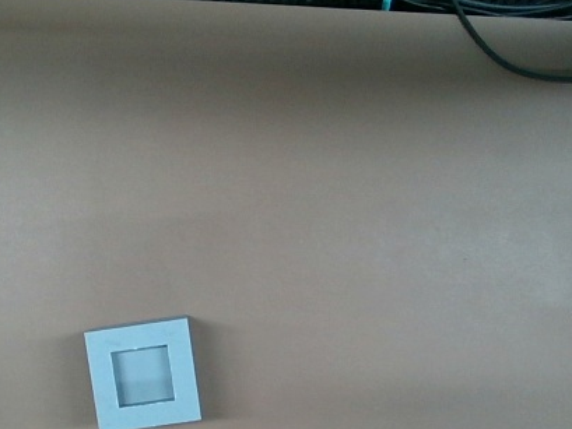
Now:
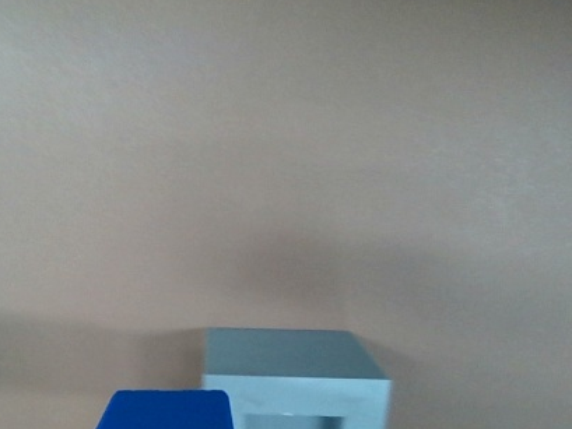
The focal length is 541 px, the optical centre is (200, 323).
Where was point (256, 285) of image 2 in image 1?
[125, 296]
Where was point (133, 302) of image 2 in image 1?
[54, 319]
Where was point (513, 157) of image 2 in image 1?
[255, 198]
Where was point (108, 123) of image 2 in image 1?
[25, 219]
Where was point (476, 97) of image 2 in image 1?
[224, 171]
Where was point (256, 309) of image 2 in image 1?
[128, 310]
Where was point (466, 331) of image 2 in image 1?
[259, 303]
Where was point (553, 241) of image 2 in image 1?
[292, 240]
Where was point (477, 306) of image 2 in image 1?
[260, 286]
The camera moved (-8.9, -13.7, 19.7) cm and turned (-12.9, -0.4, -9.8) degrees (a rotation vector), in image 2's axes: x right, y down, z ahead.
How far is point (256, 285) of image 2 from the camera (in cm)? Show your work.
Same point in image 1: (125, 296)
Lens distortion: small
With the camera's turn undone = (125, 296) rotated by (12.9, 0.4, 9.8) degrees = (143, 158)
Shift in y = 158 - 285 = -127 px
Pixels from centre = 158 - 323 = -165 px
Depth = (focal length * move down - pixels from centre * move ahead) / shift = (541 * (-13.7) - (-165) * 19.7) / (-127) = (-7411.7 - (-3250.5)) / (-127) = -4161.2 / (-127) = 32.8 cm
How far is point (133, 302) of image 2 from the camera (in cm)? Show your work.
Same point in image 1: (54, 319)
Lens distortion: small
With the camera's turn undone = (54, 319) rotated by (12.9, 0.4, 9.8) degrees = (67, 170)
Shift in y = 170 - 302 = -132 px
Pixels from centre = 170 - 323 = -153 px
Depth = (focal length * move down - pixels from centre * move ahead) / shift = (541 * (-13.7) - (-153) * 19.7) / (-132) = (-7411.7 - (-3014.1)) / (-132) = -4397.6 / (-132) = 33.3 cm
